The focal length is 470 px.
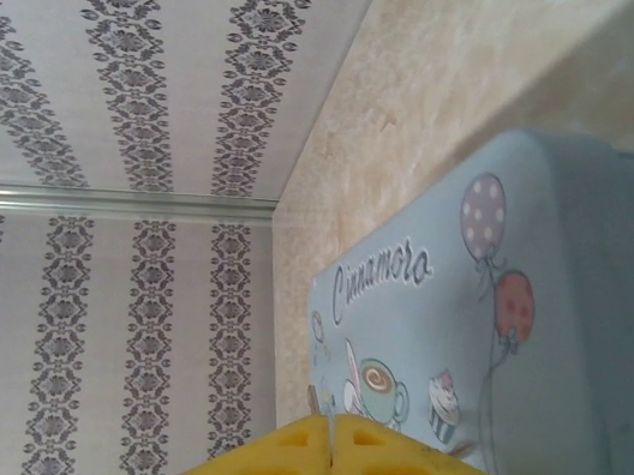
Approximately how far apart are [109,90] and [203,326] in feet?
1.36

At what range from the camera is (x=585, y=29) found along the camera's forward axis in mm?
167

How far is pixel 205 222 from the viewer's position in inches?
34.30

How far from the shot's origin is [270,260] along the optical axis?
88.0cm

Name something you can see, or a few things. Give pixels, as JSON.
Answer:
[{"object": "key", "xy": [313, 397]}]

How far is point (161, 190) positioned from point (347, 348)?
2.372ft

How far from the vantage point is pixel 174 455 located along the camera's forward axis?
2.426 feet

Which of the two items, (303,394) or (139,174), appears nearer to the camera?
(303,394)

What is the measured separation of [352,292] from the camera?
17.0 centimetres

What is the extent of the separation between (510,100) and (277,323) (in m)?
0.59

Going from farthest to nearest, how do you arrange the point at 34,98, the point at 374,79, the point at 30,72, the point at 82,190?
the point at 82,190 > the point at 34,98 > the point at 30,72 > the point at 374,79

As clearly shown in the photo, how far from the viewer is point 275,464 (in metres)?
0.07

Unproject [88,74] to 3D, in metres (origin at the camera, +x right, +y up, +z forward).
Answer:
(-0.251, 0.178, 0.531)

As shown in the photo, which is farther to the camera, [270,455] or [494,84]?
[494,84]

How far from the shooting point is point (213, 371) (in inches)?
31.26

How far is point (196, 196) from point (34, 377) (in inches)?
15.21

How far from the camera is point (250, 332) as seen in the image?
828 millimetres

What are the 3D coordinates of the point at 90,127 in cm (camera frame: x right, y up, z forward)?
(-29.7, 14.4, 63.3)
